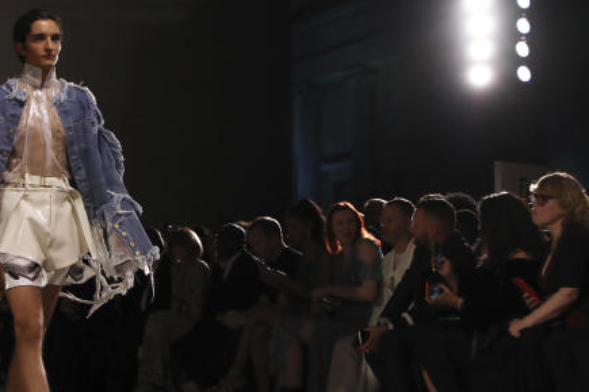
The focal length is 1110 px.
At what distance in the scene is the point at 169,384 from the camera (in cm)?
750

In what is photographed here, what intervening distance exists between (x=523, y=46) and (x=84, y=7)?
6665mm

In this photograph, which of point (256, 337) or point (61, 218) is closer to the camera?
point (61, 218)

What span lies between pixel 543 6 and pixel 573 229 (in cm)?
1940

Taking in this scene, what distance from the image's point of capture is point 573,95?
893 inches

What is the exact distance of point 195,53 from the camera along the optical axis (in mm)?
18807

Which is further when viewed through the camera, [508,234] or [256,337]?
[256,337]

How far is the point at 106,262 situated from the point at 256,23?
634 inches

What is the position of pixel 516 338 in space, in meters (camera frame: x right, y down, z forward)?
(1.07, 0.69, 5.34)

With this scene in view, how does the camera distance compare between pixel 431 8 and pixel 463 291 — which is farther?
pixel 431 8

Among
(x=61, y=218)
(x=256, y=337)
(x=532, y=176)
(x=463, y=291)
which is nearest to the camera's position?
(x=61, y=218)

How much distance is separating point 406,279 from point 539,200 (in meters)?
0.99

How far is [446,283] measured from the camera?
5.84 meters

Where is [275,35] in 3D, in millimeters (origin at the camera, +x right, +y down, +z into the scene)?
(-362, -3036, 21058)

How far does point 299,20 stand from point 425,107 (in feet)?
19.6

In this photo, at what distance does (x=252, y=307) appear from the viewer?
22.8ft

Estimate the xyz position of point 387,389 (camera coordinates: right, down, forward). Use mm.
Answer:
(504, 1049, 5968)

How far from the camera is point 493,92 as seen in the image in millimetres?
25780

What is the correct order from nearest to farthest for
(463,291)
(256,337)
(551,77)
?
(463,291) → (256,337) → (551,77)

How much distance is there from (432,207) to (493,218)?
34 centimetres

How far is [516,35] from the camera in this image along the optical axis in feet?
52.6

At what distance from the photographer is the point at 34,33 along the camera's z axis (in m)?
4.65

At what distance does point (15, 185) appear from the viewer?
4599 mm
